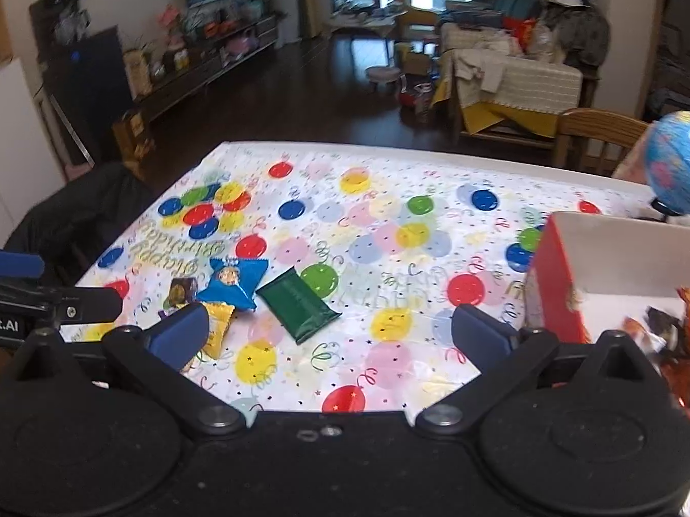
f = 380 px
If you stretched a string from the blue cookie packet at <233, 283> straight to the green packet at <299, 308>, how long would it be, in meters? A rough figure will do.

0.07 m

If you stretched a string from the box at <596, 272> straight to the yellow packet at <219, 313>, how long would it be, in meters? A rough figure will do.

0.40 m

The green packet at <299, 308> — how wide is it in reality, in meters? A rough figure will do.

0.05 m

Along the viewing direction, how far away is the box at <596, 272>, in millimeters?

349 mm

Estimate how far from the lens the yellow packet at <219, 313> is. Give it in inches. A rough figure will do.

14 in

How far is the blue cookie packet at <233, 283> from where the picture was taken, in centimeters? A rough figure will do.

38 cm

